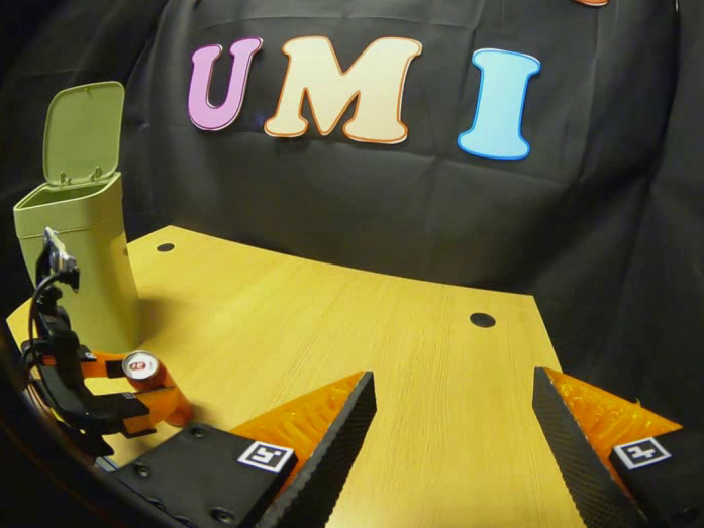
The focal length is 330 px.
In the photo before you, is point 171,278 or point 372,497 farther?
point 171,278

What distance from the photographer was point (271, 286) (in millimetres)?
704

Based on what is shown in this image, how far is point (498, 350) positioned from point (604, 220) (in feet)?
1.526

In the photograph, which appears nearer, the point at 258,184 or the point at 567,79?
the point at 567,79

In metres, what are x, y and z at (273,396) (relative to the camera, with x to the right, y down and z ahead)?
(-0.122, 0.204, 0.422)

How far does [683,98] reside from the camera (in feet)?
1.316

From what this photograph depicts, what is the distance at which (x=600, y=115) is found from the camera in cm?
51.8

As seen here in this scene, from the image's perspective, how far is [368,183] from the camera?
2.401 ft

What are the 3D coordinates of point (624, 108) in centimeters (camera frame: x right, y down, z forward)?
(59.4, -42.2, 49.3)

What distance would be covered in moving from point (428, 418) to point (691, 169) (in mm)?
796

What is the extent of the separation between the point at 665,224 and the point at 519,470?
2.275 feet

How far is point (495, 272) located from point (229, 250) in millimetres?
684

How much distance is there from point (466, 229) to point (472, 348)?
315mm

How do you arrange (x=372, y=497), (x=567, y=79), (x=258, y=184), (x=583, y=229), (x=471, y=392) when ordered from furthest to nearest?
(x=258, y=184), (x=583, y=229), (x=567, y=79), (x=471, y=392), (x=372, y=497)

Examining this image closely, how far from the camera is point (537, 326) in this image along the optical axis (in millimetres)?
598

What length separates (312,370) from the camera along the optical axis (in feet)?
1.573

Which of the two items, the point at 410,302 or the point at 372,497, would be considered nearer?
the point at 372,497

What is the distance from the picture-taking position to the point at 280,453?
8.0 centimetres

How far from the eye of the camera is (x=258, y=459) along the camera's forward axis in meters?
0.076

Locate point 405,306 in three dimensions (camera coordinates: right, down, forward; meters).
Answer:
(0.107, 0.097, 0.667)

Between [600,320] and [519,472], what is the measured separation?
25.05 inches

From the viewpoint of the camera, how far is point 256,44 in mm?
669

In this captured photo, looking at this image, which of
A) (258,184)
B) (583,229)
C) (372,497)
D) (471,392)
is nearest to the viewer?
(372,497)
